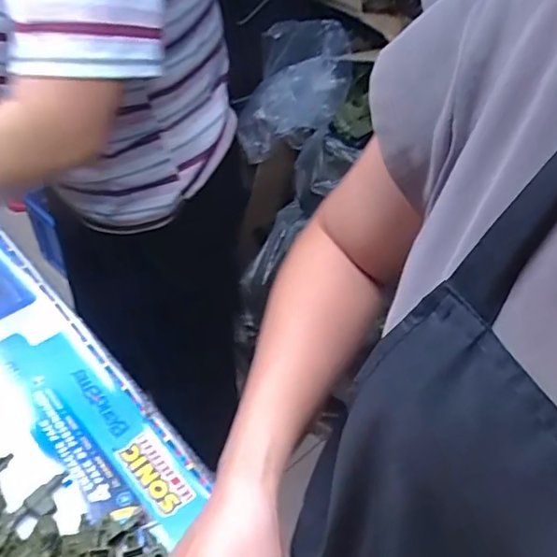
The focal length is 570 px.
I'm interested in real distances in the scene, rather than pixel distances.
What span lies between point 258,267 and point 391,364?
1011mm

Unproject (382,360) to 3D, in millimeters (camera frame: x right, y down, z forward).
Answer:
(47, 37, 255)

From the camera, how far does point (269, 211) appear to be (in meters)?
1.470

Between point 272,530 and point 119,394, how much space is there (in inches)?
14.18

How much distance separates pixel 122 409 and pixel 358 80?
97.5 centimetres

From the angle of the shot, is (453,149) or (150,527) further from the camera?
(150,527)

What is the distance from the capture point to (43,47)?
441 millimetres

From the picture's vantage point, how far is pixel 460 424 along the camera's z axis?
21.9 centimetres

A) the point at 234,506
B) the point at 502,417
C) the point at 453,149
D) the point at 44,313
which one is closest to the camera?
the point at 502,417

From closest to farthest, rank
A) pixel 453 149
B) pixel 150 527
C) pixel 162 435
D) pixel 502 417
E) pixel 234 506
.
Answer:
pixel 502 417 < pixel 453 149 < pixel 234 506 < pixel 150 527 < pixel 162 435

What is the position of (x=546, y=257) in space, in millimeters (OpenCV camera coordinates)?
(98, -8, 208)

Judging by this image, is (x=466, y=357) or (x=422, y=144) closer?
(x=466, y=357)

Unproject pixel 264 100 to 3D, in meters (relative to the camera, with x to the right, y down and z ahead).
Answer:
(-0.030, -0.399, 1.273)

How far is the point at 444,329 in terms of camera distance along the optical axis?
0.228m

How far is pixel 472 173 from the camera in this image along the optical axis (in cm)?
23.9

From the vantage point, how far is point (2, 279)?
0.700 metres

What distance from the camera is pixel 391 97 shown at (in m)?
0.286

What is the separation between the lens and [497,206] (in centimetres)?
22.2

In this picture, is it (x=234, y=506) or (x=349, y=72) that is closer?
(x=234, y=506)

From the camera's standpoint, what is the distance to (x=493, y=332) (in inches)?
8.46

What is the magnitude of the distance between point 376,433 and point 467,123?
0.144 metres

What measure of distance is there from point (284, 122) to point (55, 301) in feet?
2.486
